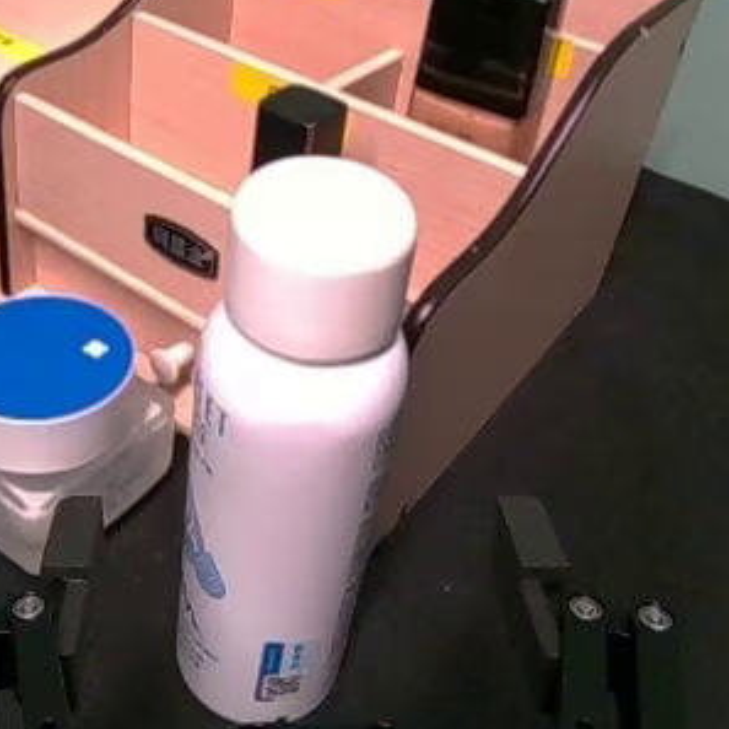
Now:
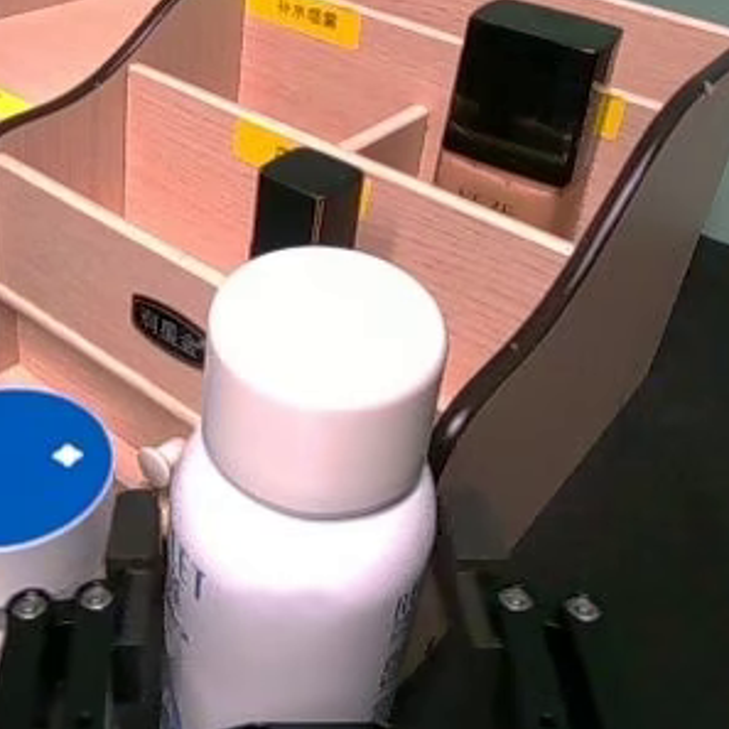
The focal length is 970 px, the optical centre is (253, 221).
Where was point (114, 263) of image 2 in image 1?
[127, 187]
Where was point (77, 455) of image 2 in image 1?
[103, 348]
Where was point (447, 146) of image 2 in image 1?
[419, 84]
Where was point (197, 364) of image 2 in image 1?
[204, 271]
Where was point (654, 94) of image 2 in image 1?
[597, 38]
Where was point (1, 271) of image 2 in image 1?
[22, 198]
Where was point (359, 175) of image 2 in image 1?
[343, 108]
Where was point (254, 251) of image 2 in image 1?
[255, 167]
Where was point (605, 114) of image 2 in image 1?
[556, 55]
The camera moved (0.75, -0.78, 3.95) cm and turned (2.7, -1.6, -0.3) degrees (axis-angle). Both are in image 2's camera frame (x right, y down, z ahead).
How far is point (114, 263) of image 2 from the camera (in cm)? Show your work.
In image 1: (127, 187)
Lens distortion: small
Corrected for the turn = (127, 187) rotated by (-2.7, 1.6, 0.3) degrees = (155, 232)
Parallax in x = 155 - 114 = 41 px
Pixels from centre = 155 - 253 = -98 px
Depth = (focal length * move right - pixels from centre * move ahead) / parallax = (970 * 0.75 - (-98) * 3.95) / 41 = (727.5 - (-387.1)) / 41 = 1114.6 / 41 = 27.2 cm
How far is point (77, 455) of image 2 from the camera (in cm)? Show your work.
In image 1: (103, 348)
Lens distortion: small
Corrected for the turn = (103, 348) rotated by (-2.7, 1.6, 0.3) degrees = (129, 394)
Parallax in y = 394 - 455 = -61 px
Pixels from centre = 394 - 221 = 173 px
Depth = (focal length * move down - pixels from centre * move ahead) / parallax = (970 * (-0.78) - 173 * 3.95) / (-61) = (-756.6 - 683.35) / (-61) = -1439.95 / (-61) = 23.6 cm
